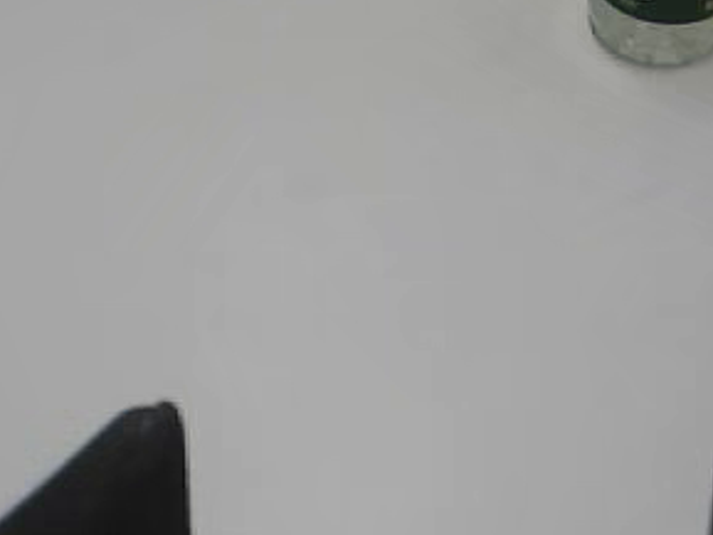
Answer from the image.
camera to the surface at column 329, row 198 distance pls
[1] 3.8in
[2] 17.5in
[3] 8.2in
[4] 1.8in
[2] 17.5in
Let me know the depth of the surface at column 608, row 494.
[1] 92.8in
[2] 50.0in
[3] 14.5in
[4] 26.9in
[3] 14.5in
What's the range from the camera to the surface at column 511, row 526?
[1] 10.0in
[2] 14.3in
[2] 14.3in
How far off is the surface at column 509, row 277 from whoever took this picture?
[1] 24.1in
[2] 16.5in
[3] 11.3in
[2] 16.5in
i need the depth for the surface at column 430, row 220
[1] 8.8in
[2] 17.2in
[2] 17.2in
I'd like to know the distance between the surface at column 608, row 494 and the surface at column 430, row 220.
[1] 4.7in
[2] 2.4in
[1] 4.7in
